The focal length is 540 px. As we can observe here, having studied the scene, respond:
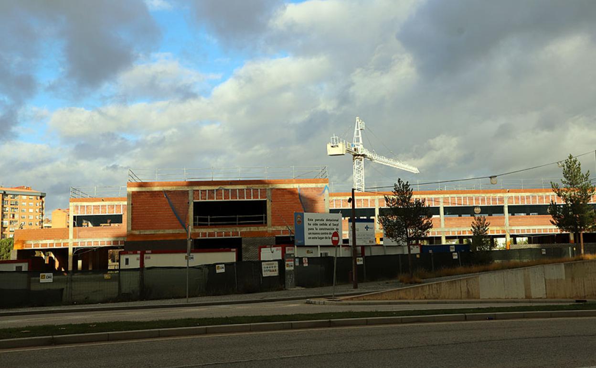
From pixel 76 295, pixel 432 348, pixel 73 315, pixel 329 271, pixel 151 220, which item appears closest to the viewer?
pixel 432 348

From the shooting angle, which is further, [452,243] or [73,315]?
[452,243]

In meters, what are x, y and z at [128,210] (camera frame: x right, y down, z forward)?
(-15.76, 2.46, 50.06)

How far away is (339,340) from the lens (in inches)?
444

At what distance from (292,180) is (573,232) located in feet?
80.5

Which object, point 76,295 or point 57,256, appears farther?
point 57,256

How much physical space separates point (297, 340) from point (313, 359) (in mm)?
2146

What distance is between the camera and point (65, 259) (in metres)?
74.8

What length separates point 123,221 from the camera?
75.7 meters

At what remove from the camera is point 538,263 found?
119 ft

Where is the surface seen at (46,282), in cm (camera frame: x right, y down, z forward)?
(-1180, 462, 2527)

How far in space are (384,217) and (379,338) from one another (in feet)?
82.9

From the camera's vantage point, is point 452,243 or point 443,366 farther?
point 452,243

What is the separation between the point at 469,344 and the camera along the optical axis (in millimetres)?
10523

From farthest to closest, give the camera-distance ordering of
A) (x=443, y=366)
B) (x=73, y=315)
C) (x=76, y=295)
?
1. (x=76, y=295)
2. (x=73, y=315)
3. (x=443, y=366)

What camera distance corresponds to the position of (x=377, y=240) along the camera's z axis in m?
75.2

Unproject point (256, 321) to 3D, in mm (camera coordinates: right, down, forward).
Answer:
(-1078, 3541, 13906)

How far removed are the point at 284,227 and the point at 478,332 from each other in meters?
39.2

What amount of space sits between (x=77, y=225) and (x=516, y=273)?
64.8m

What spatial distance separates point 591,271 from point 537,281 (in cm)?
516

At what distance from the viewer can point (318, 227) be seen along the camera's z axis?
1499 inches

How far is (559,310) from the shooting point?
1614 cm

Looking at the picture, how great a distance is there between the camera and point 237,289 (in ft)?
96.9
